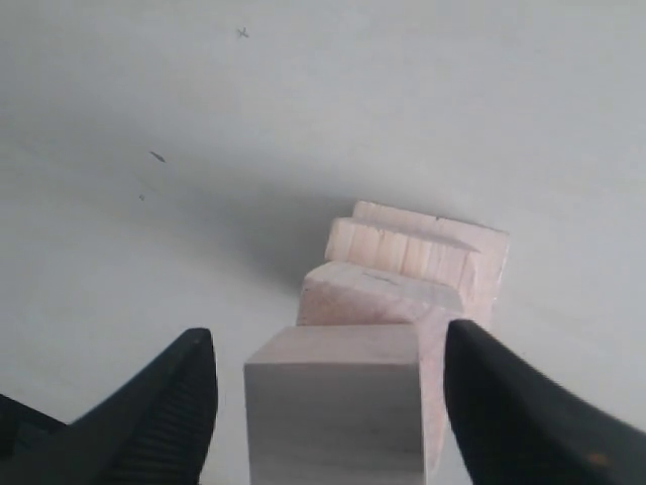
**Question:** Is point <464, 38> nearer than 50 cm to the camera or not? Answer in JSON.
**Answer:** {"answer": true}

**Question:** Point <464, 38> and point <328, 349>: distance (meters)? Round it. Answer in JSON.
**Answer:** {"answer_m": 0.26}

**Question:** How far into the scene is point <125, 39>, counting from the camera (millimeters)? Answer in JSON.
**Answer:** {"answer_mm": 372}

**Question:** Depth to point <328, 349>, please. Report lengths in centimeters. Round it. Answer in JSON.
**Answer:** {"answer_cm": 12}

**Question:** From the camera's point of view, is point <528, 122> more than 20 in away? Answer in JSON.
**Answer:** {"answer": false}

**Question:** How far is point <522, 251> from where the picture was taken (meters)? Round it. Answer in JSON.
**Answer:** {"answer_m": 0.32}

